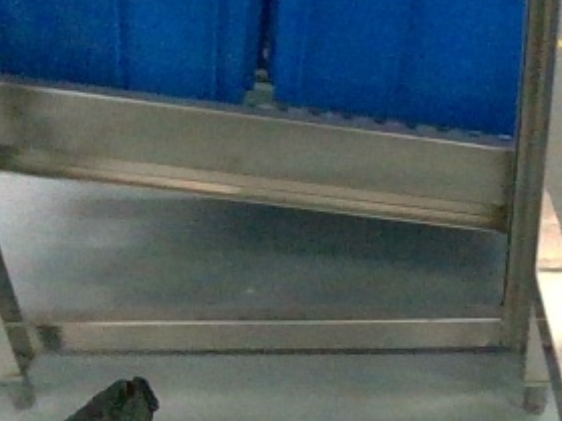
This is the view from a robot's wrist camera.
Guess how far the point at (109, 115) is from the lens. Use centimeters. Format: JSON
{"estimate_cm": 86.0}
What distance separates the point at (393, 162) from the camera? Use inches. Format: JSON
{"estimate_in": 33.4}
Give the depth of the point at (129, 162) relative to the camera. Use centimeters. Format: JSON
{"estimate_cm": 88.9}
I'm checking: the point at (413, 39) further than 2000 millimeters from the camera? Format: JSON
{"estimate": false}
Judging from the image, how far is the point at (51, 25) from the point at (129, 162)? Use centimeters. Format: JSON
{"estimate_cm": 16.0}
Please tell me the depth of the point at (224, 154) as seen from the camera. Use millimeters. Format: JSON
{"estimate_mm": 868}
